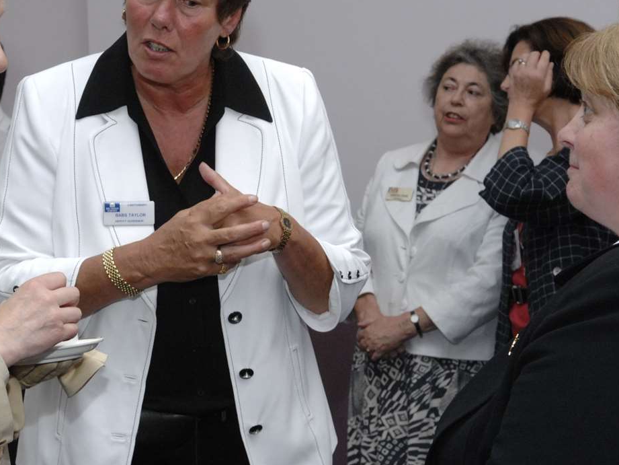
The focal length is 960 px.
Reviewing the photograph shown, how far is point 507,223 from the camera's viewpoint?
298cm

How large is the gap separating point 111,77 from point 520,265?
148 centimetres

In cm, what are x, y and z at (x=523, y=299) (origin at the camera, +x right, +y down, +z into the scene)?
(60, 19, 274)

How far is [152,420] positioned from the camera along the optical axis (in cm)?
175

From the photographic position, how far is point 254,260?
1.86 m

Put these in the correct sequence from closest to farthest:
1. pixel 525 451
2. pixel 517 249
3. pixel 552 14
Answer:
pixel 525 451
pixel 517 249
pixel 552 14

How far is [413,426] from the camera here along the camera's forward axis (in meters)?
3.01

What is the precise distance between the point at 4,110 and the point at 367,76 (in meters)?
2.00

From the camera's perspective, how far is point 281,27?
4.86m

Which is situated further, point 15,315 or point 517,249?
point 517,249

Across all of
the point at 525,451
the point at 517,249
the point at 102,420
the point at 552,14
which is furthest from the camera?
the point at 552,14

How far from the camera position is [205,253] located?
1.60 m

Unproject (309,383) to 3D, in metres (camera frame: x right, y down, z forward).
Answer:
(0.00, 0.30, 1.91)

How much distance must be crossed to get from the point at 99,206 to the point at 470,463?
833mm

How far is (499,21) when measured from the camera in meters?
4.71

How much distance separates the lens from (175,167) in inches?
74.2

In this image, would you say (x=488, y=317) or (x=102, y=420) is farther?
(x=488, y=317)

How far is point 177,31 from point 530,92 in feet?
4.42

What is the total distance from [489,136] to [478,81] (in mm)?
197

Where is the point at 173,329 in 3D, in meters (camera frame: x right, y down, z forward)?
(-0.26, 0.18, 1.80)

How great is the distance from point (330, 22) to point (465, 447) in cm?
369

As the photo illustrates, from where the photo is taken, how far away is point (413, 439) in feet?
9.85

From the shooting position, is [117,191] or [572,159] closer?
[572,159]
